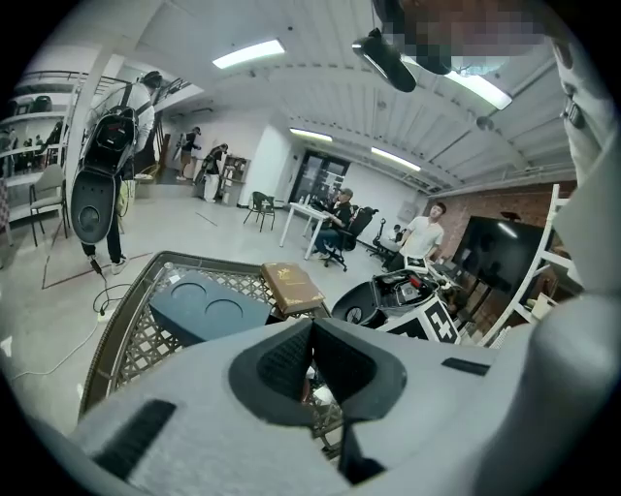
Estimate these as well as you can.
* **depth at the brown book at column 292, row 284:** 0.49 m
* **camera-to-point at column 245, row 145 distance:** 3.26 m
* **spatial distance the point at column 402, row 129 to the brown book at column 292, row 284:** 3.47 m
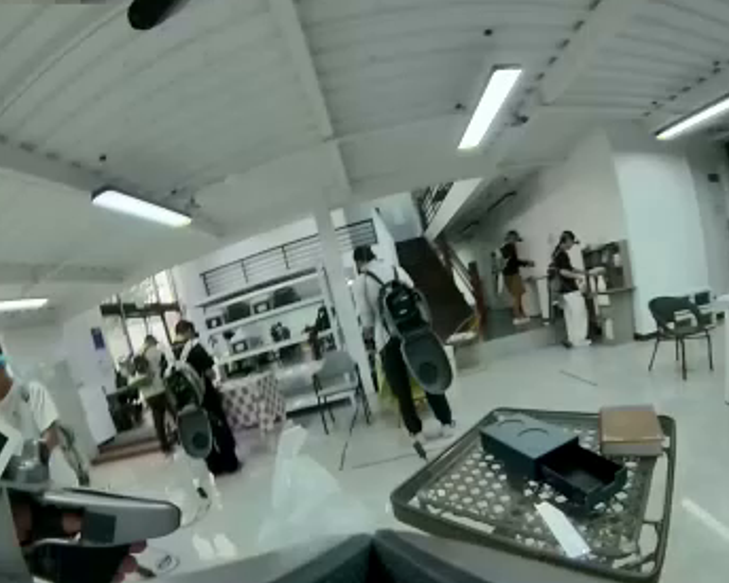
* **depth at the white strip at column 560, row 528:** 0.45 m
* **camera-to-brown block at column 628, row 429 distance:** 0.62 m
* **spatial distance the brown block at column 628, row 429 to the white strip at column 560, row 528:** 0.36 m
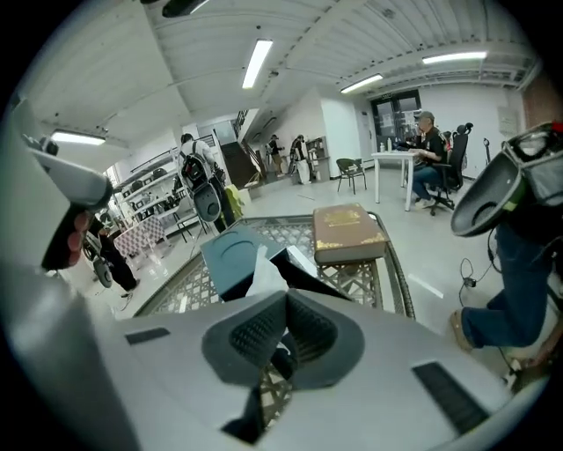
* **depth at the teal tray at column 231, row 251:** 0.29 m
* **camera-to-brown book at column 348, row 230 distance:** 0.29 m
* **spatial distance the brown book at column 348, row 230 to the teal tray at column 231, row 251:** 0.27 m
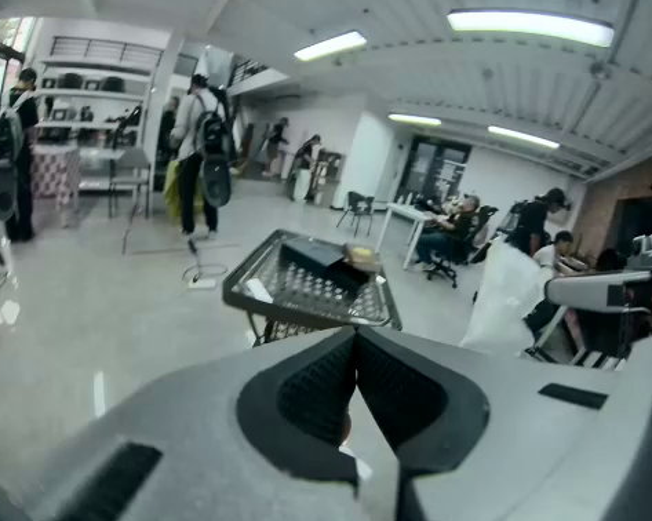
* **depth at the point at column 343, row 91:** 3.98 m
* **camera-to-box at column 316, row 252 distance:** 0.88 m
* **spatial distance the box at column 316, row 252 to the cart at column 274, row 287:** 0.23 m
